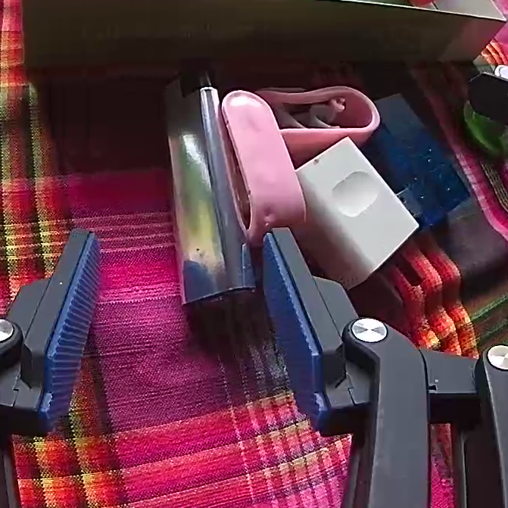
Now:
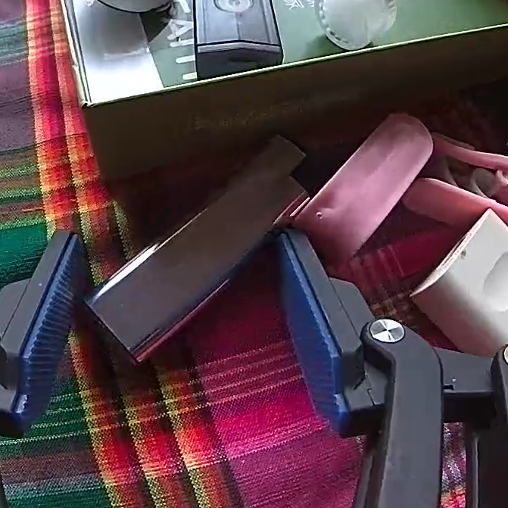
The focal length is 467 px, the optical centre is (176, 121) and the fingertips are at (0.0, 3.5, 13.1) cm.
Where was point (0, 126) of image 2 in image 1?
out of view
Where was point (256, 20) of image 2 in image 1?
out of view
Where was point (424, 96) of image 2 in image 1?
[309, 55]
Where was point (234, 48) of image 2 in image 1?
out of view
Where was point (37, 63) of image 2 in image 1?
out of view
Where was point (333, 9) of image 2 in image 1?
out of view
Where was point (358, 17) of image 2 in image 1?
out of view
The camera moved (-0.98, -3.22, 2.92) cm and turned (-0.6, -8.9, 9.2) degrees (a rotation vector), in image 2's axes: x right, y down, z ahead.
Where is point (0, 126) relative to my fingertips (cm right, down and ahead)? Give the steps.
Same point in image 1: out of view, so can't triangulate
Depth ≈ 15.3 cm
Right of the camera ≈ -6.1 cm
Down from the camera ≈ 0.2 cm
From the fingertips = (right, down, depth) − fingertips = (-6.1, 0.2, 15.3) − (0.0, 3.5, 13.1) = (-6.1, -3.3, 2.2) cm
Would closing now pinch that exact spot? no
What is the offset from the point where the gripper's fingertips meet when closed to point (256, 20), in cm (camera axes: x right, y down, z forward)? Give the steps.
Same point in image 1: out of view, so can't triangulate
Depth ≈ 14.7 cm
Right of the camera = (x − centre x) × depth ÷ focal length = (256 − 176) × 14.7 ÷ 467 = 2.5 cm
Down from the camera = (y − centre y) × depth ÷ focal length = (20 − 121) × 14.7 ÷ 467 = -3.2 cm
From the fingertips = (right, down, depth) − fingertips = (2.5, -3.2, 14.7) − (0.0, 3.5, 13.1) = (2.5, -6.7, 1.6) cm
Would closing now pinch that exact spot? no
